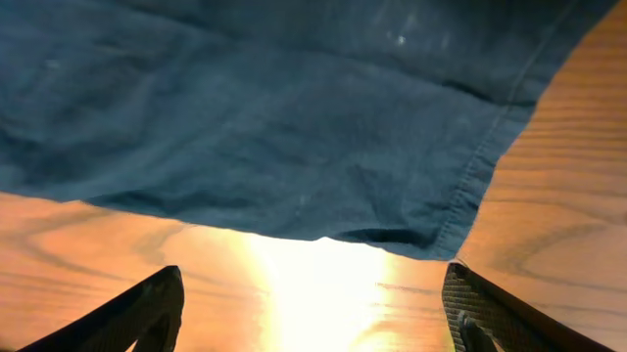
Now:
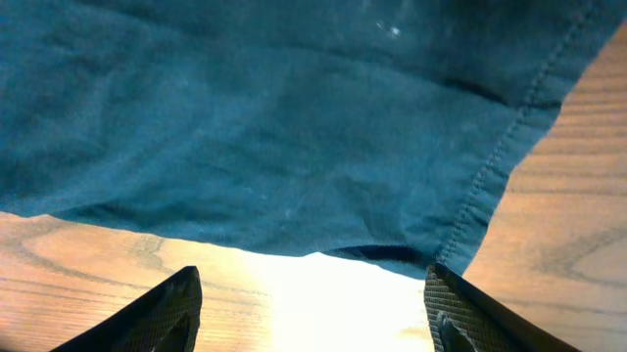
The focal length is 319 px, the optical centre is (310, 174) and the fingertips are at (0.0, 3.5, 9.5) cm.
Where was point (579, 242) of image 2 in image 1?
[526, 244]
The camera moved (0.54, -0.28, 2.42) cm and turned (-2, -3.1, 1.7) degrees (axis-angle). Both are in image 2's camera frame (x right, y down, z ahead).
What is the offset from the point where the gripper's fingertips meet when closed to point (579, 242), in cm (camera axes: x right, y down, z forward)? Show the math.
In image 1: (526, 244)
Lens distortion: small
With the camera's turn undone = (526, 244) rotated by (2, 3.1, -1.7) degrees = (552, 228)
Disparity in x = 552 - 579 = -27 px
Pixels from centre = 552 - 310 = 242 px
Depth = (focal length * move right - pixels from centre * move ahead) / disparity = (319 * 0.54 - 242 * 2.42) / (-27) = (172.26 - 585.64) / (-27) = -413.38 / (-27) = 15.3 cm
Right of the camera ~ 13.1 cm
Down from the camera ~ 3.3 cm
Offset = (right, down, depth) - fingertips = (13.1, 3.3, 15.3) - (0.0, 3.5, 9.5) = (13.1, -0.2, 5.8) cm
If I closed now, would that point be between the fingertips? no
